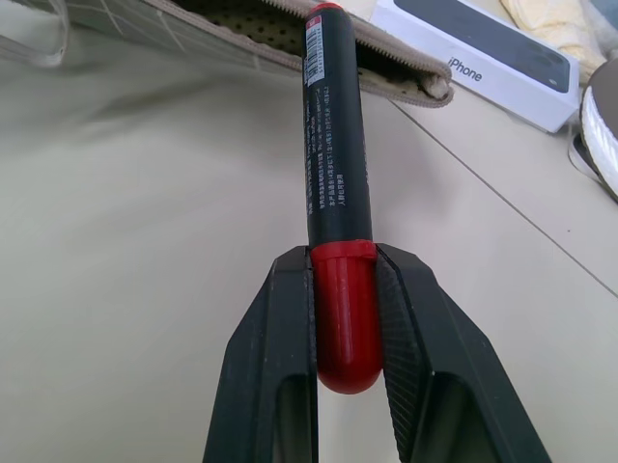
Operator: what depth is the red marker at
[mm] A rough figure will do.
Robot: I'd say 100 mm.
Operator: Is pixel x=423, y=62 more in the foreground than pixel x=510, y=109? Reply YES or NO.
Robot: YES.
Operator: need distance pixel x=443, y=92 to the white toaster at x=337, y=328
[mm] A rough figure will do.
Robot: No white toaster in view, so I can't say.
